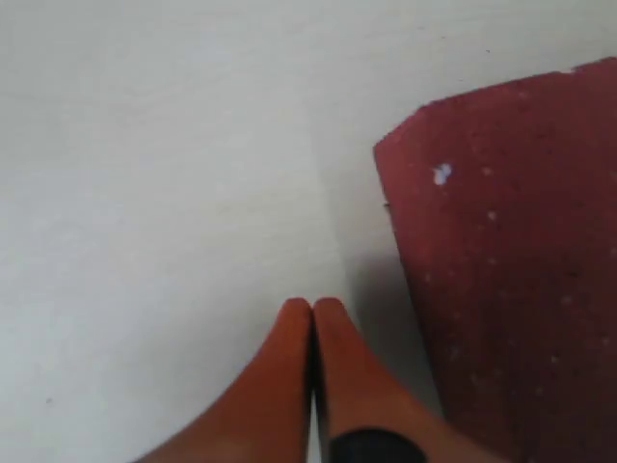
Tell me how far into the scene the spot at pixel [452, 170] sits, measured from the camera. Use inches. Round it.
5 in

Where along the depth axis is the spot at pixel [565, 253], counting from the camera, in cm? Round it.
11 cm

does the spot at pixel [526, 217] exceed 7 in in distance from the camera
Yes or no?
no

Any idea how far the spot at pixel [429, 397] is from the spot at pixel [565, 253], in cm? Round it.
7 cm

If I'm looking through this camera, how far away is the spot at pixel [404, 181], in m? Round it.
0.14 m

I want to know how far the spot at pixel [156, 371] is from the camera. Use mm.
151 mm

